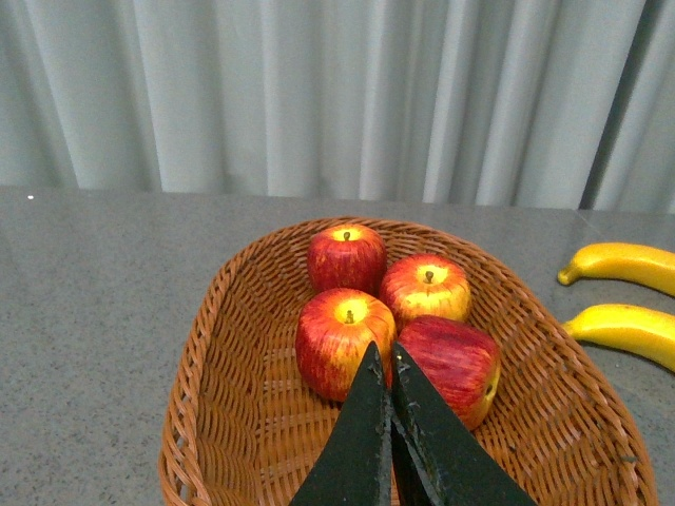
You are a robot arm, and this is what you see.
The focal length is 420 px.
sensor-to-point at (224, 451) distance: 220 millimetres
the point at (571, 187) depth: 633 millimetres
the point at (293, 205) distance from viewpoint: 623 millimetres
depth to the point at (156, 69): 558 millimetres
straight-line distance the point at (571, 187) to the point at (387, 157): 282 millimetres
depth of the point at (387, 157): 632 millimetres
